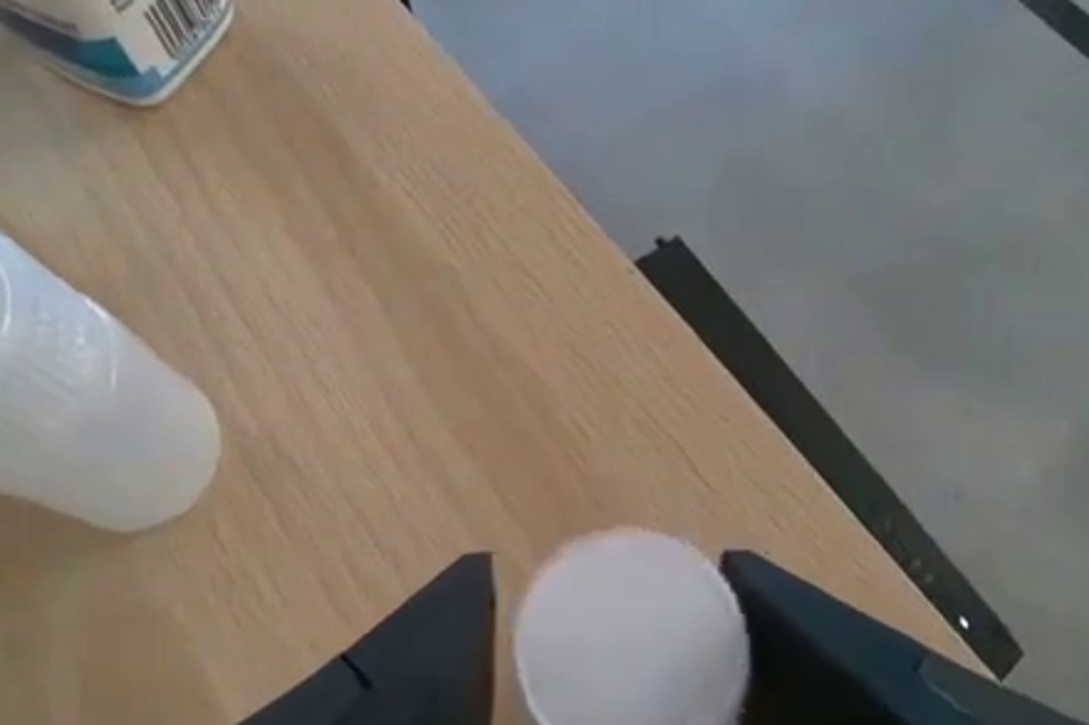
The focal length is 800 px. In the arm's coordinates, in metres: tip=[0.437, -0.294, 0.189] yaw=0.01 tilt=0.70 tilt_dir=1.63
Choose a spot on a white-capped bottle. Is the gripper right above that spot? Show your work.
White-capped bottle: at (632, 649)
Going straight down, the gripper lands at: (620, 582)
Error right in the image ≈ 0.000 m
Error up in the image ≈ -0.011 m
Image right, in the arm's axes = (cos(yaw), sin(yaw)) = (cos(0.01), sin(0.01)) = (1.000, 0.010)
Image up, in the arm's axes = (-sin(yaw), cos(yaw)) = (-0.010, 1.000)
Move = error right · image right + error up · image up = 0.000 · (1.000, 0.010) + (-0.011) · (-0.010, 1.000) = (0.000, -0.011) m
Goal = tip + move = (0.437, -0.294) + (0.000, -0.011) = (0.437, -0.305) m
Length of the move = √(0.000² + (-0.011)²) = 0.011 m
Lined up (within 0.02 m)? 0.011 < 0.02, so yes
